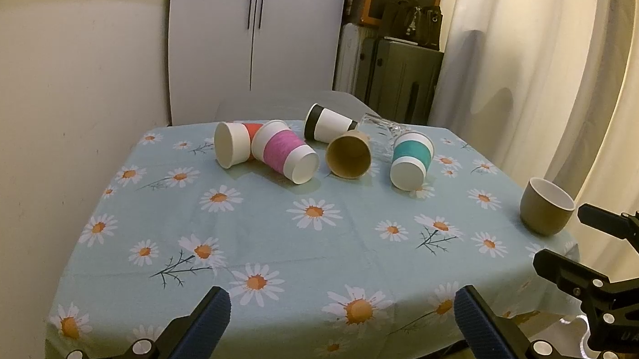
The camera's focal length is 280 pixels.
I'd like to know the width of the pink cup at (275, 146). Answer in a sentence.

A gripper closing on the pink cup at (275, 146) needs an opening of about 6.0 centimeters.

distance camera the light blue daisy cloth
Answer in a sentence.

Seen from the camera, the light blue daisy cloth lies at a depth of 28.2 centimeters.

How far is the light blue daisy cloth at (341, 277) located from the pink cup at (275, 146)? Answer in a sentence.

The vector from the light blue daisy cloth at (341, 277) to the pink cup at (275, 146) has a length of 21.6 centimeters.

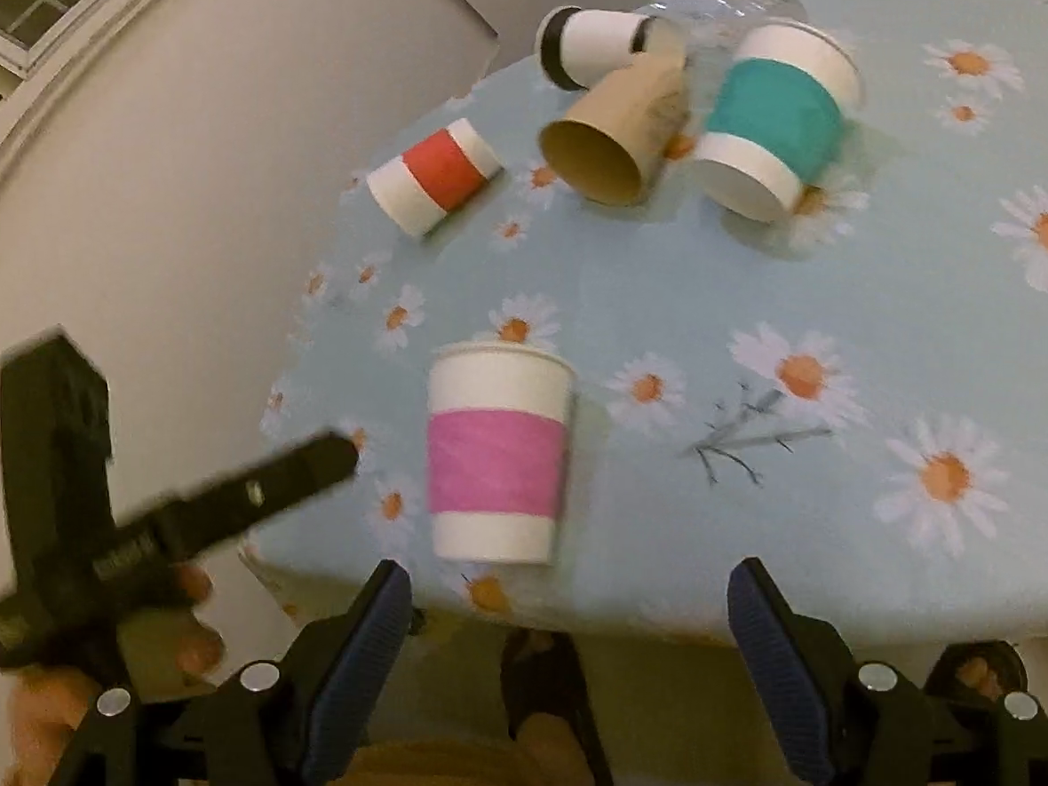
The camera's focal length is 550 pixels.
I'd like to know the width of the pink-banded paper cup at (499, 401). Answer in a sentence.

A gripper closing on the pink-banded paper cup at (499, 401) needs an opening of about 6.1 centimeters.

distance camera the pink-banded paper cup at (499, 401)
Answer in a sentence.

Seen from the camera, the pink-banded paper cup at (499, 401) lies at a depth of 23.0 centimeters.

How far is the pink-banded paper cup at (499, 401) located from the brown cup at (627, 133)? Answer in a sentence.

The vector from the pink-banded paper cup at (499, 401) to the brown cup at (627, 133) has a length of 16.1 centimeters.

